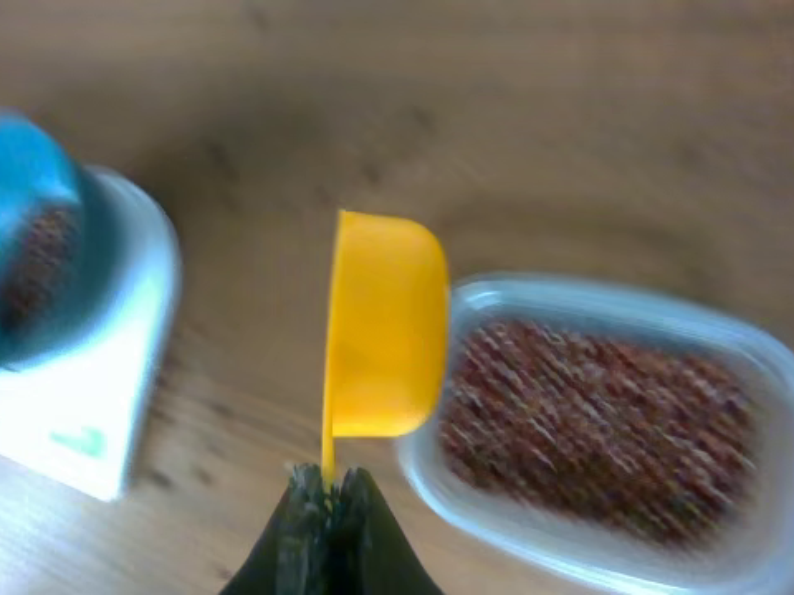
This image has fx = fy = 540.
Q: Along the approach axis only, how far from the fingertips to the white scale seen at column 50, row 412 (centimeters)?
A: 24.5cm ahead.
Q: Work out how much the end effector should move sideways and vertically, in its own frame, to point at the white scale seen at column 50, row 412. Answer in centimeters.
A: It's 21.3cm to the left and 16.7cm down.
